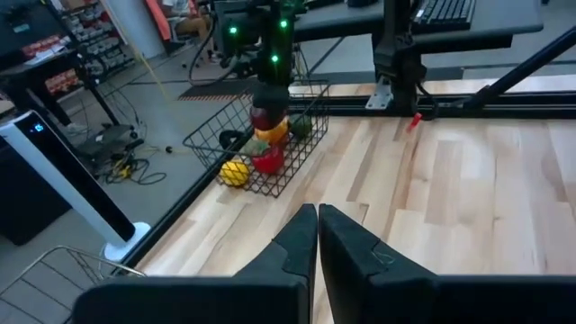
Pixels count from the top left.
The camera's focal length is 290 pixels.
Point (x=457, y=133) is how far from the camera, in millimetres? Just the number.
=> 583
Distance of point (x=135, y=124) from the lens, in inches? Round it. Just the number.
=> 135
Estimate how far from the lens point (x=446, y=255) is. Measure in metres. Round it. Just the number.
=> 0.39
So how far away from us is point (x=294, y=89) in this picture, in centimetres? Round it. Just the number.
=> 94
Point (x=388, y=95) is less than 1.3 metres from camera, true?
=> yes
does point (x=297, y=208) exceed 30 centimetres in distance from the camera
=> yes
